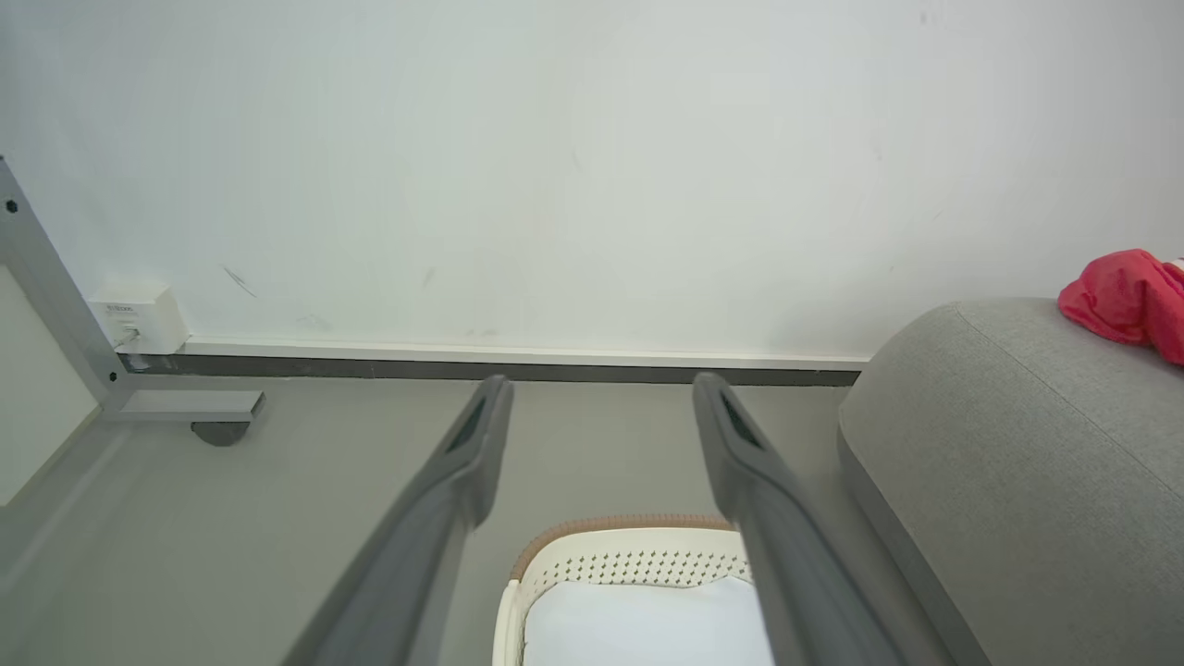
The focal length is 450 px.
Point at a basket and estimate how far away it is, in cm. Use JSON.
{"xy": [668, 551], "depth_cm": 47.1}
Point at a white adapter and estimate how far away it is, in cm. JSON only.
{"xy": [133, 306], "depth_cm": 59.7}
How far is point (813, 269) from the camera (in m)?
0.74
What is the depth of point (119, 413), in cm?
56.0
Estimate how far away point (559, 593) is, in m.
0.46
